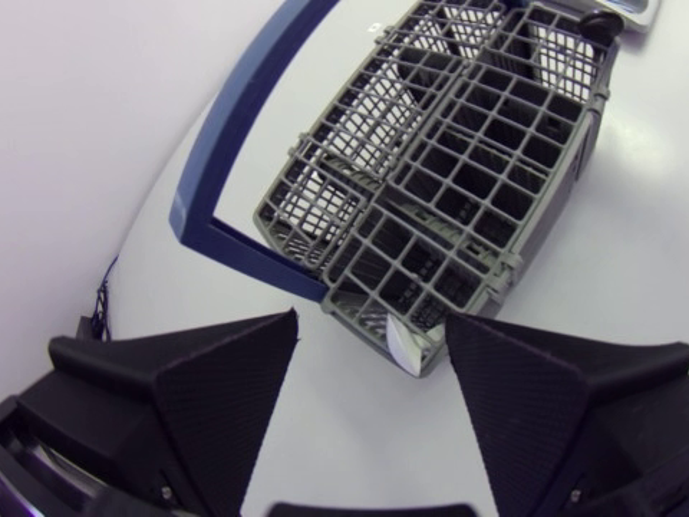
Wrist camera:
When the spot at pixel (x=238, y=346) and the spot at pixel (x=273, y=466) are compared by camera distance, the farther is the spot at pixel (x=273, y=466).
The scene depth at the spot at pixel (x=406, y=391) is 0.25m.
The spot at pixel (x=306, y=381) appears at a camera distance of 0.30m.
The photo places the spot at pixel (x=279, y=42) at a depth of 0.08m.
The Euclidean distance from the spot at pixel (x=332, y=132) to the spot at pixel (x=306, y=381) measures 0.23m.
